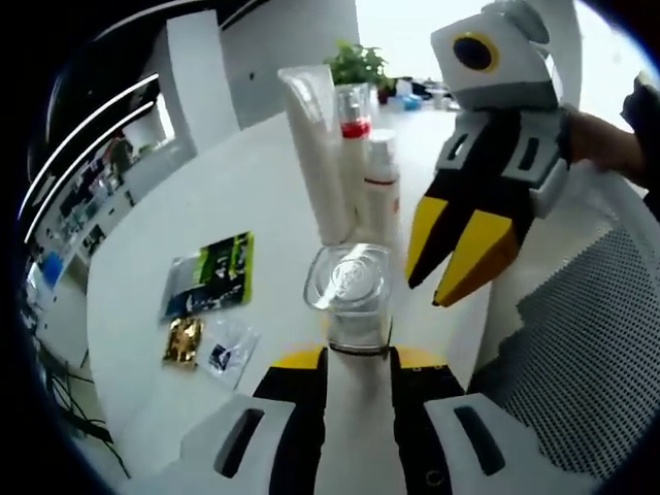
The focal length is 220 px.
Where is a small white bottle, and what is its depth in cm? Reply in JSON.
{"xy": [382, 186], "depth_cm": 18.1}
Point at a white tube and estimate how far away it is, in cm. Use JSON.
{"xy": [307, 85], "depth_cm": 10.9}
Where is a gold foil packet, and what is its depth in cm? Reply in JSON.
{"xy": [184, 337], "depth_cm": 17.9}
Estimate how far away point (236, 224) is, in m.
0.309
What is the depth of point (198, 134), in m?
1.731
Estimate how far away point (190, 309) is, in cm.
20.4
